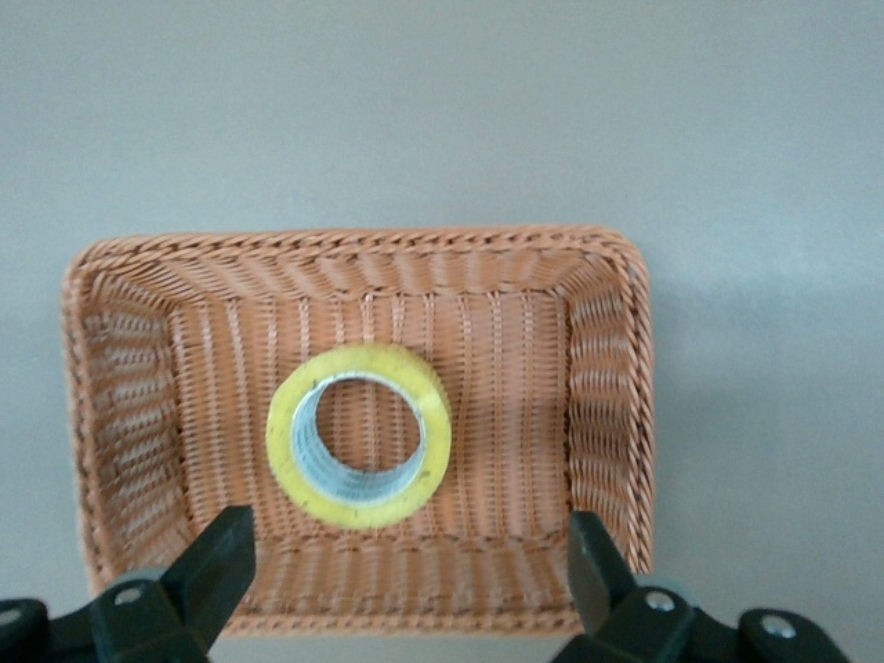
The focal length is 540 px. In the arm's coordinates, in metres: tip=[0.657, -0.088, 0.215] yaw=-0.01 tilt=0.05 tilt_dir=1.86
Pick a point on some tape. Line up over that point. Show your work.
Tape: pixel (346, 496)
Where the gripper would land: (433, 430)
Gap right in the image ≈ -0.056 m
Gap up in the image ≈ -0.043 m
Image right, in the arm's axes = (cos(yaw), sin(yaw)) = (cos(-0.01), sin(-0.01)) = (1.000, -0.010)
Image up, in the arm's axes = (-sin(yaw), cos(yaw)) = (0.010, 1.000)
Move = gap right × image right + gap up × image up = -0.056 × (1.000, -0.010) + (-0.043) × (0.010, 1.000) = (-0.056, -0.042) m
New position = tip + move = (0.657, -0.088) + (-0.056, -0.042) = (0.601, -0.130) m
Distance to move = √((-0.056)² + (-0.042)²) = 0.070 m
Lined up already (within 0.02 m)? 0.070 ≥ 0.02, so no
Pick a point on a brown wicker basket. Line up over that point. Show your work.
Brown wicker basket: pixel (188, 325)
Where the gripper would land: (433, 430)
Gap right in the image ≈ -0.170 m
Gap up in the image ≈ 0.066 m
Image right, in the arm's axes = (cos(yaw), sin(yaw)) = (cos(-0.01), sin(-0.01)) = (1.000, -0.010)
Image up, in the arm's axes = (-sin(yaw), cos(yaw)) = (0.010, 1.000)
Move = gap right × image right + gap up × image up = -0.170 × (1.000, -0.010) + 0.066 × (0.010, 1.000) = (-0.169, 0.068) m
New position = tip + move = (0.657, -0.088) + (-0.169, 0.068) = (0.488, -0.020) m
Distance to move = √((-0.169)² + 0.068²) = 0.182 m
Lined up already (within 0.02 m)? 0.182 ≥ 0.02, so no
